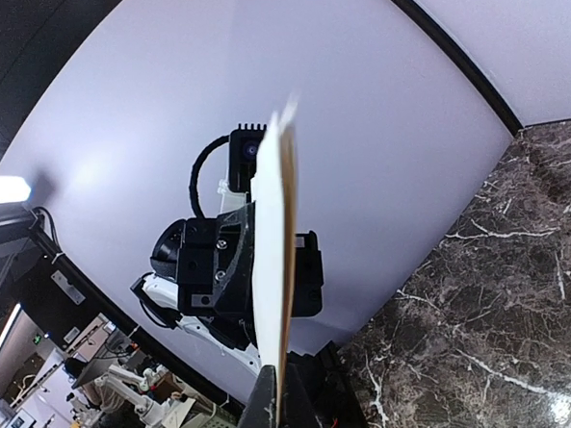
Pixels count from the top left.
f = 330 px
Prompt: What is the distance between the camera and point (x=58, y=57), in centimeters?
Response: Estimated at 236.9 cm.

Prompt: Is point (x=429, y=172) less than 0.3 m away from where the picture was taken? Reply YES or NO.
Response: NO

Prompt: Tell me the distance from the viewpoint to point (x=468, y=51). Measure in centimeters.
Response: I'd say 65.4 cm.

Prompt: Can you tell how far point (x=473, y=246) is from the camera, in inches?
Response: Its depth is about 21.9 in.

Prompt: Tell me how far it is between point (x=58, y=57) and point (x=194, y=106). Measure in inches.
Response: Around 113.9 in, point to point.

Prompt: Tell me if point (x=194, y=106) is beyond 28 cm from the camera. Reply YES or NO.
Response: YES

